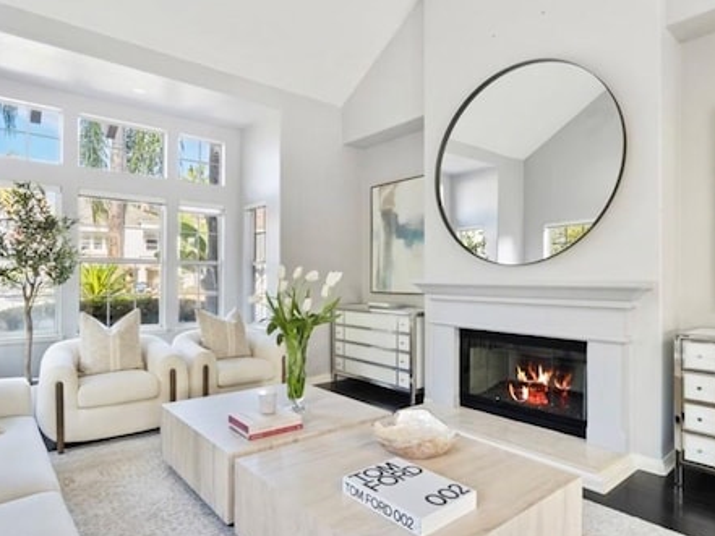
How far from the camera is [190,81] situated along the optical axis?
4425 mm

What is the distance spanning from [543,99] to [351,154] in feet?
8.54

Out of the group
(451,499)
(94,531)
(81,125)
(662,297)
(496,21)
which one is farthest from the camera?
(81,125)

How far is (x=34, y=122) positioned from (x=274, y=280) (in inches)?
114

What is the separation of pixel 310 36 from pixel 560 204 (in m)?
3.03

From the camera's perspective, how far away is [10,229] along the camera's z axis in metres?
4.10

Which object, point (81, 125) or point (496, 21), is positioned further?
point (81, 125)

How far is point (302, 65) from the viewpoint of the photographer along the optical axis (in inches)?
192

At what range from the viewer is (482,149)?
3832mm

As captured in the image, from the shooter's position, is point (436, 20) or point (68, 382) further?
point (436, 20)

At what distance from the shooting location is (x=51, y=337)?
447 centimetres

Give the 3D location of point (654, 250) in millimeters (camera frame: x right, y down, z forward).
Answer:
(1868, -109, 2907)

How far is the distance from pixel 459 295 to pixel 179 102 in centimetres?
361

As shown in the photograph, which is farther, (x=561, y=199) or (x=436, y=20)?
(x=436, y=20)

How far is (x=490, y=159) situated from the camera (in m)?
3.79

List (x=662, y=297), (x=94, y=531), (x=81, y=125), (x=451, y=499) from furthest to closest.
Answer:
1. (x=81, y=125)
2. (x=662, y=297)
3. (x=94, y=531)
4. (x=451, y=499)

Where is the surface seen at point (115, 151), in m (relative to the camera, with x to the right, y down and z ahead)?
(-2.70, -1.29, 4.96)

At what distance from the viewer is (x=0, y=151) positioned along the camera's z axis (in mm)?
4282

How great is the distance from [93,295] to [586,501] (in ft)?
15.7

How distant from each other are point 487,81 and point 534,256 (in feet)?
4.92

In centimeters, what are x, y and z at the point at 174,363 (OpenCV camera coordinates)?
(-143, 75, 343)

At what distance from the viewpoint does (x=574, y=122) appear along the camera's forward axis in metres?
3.30

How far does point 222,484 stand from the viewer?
2.03 meters
